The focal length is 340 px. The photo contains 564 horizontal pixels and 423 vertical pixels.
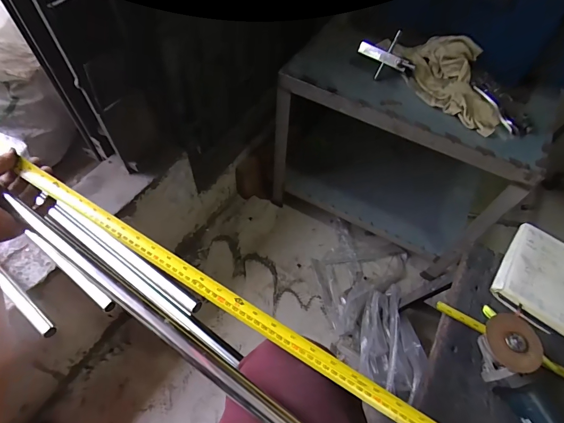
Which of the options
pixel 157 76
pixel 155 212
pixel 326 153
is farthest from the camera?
pixel 326 153

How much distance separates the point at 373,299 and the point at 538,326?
0.43 m

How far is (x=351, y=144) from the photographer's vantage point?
1245 mm

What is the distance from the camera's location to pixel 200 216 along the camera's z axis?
112.4cm

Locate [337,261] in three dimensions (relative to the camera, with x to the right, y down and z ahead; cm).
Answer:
(18.3, 16.5, 113.8)

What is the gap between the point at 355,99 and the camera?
2.552 ft

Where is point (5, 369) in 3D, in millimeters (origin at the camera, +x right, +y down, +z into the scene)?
(-243, 139, 301)

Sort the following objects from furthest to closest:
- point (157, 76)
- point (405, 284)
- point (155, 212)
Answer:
point (405, 284)
point (155, 212)
point (157, 76)

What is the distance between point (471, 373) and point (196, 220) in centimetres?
84.0

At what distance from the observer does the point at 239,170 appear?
1164 millimetres

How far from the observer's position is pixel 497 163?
69.3 cm

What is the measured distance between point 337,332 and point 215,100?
0.79 m

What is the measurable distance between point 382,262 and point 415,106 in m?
0.55

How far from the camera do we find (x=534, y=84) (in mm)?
793

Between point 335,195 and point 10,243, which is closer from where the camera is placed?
point 10,243

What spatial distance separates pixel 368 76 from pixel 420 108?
0.14 metres

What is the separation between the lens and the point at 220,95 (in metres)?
1.05

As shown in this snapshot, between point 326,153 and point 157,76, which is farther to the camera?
point 326,153

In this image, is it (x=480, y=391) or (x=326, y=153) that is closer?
(x=480, y=391)

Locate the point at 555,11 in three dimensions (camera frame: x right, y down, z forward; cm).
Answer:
(51.9, -38.0, 65.1)

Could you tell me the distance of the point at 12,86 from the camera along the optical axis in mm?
811

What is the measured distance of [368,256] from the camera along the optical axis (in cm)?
114.3

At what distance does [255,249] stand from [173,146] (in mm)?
446
